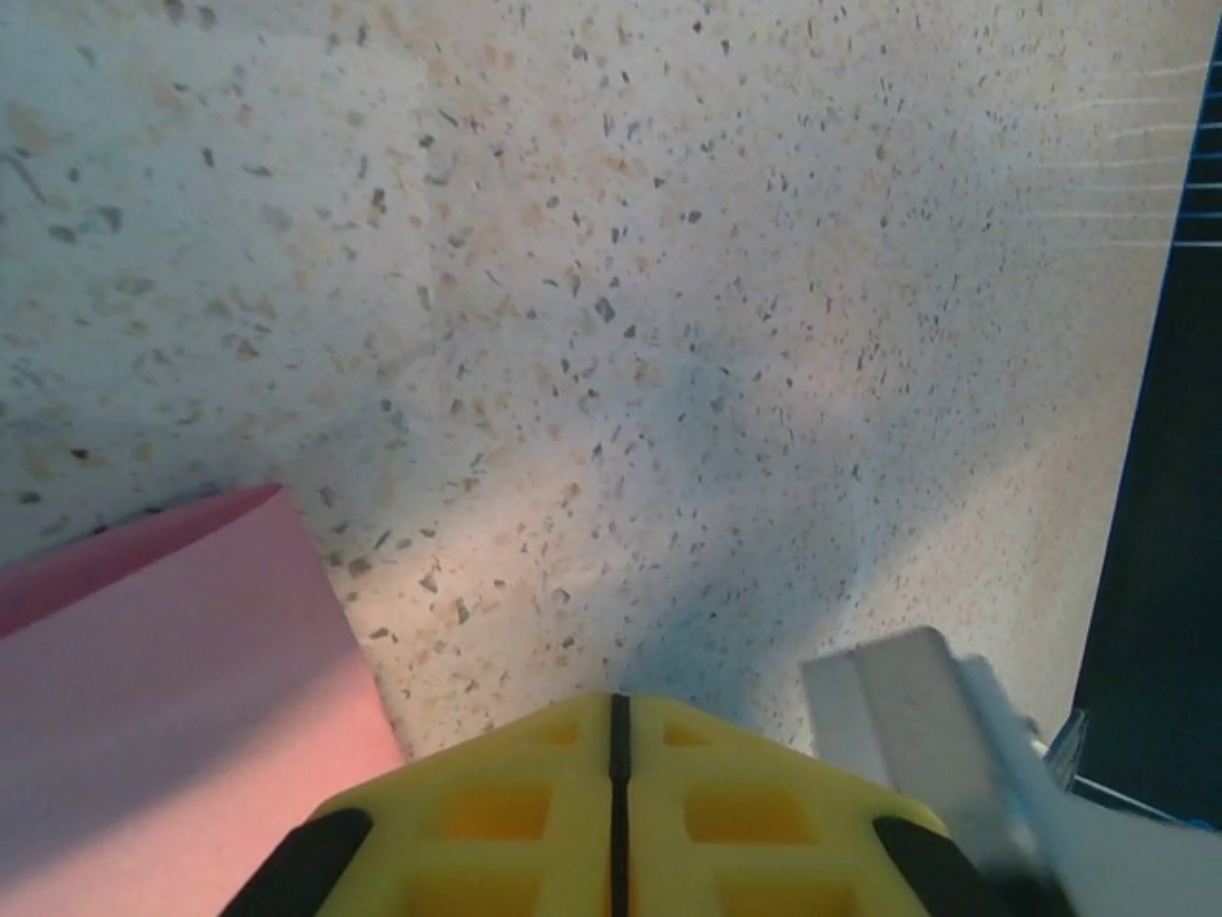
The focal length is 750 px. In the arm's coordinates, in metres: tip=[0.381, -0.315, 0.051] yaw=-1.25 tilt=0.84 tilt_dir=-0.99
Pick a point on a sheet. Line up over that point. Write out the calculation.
Sheet: pixel (153, 707)
Spot straight below the gripper: (444, 625)
Gap right in the picture: about -0.041 m
Gap up in the picture: about 0.005 m (as if seen from straight overhead; perspective puts the point's pixel below the landing spot)
Picture right, in the arm's axes = (cos(yaw), sin(yaw)) = (cos(-1.25), sin(-1.25)) = (0.315, -0.949)
Picture up, in the arm's axes = (-sin(yaw), cos(yaw)) = (0.949, 0.315)
Move = gap right * picture right + gap up * picture up = -0.041 * (0.315, -0.949) + 0.005 * (0.949, 0.315) = (-0.008, 0.040) m
New position = tip + move = (0.381, -0.315) + (-0.008, 0.040) = (0.373, -0.275) m
Length of the move = sqrt((-0.008)^2 + 0.040^2) = 0.041 m
Lined up before moving (within 0.02 m)? 0.041 >= 0.02, so no
